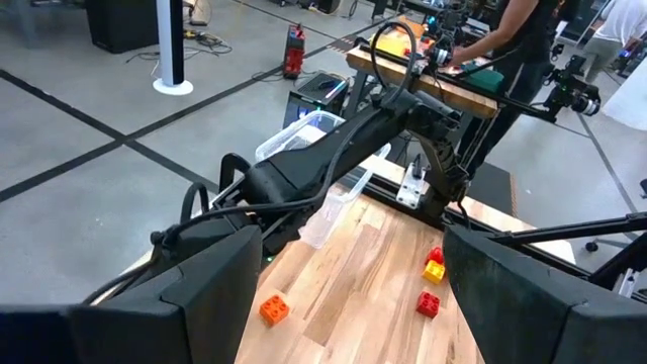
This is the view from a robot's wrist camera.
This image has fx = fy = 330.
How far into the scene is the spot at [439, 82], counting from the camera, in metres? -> Approx. 1.645 metres
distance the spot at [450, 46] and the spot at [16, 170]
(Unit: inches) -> Approx. 87.8 inches
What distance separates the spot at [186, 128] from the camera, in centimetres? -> Approx. 230.3 centimetres
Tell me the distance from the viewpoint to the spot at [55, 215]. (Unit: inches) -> Approx. 60.0 inches
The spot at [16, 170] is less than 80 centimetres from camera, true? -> Nope
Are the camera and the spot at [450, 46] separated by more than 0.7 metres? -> Yep
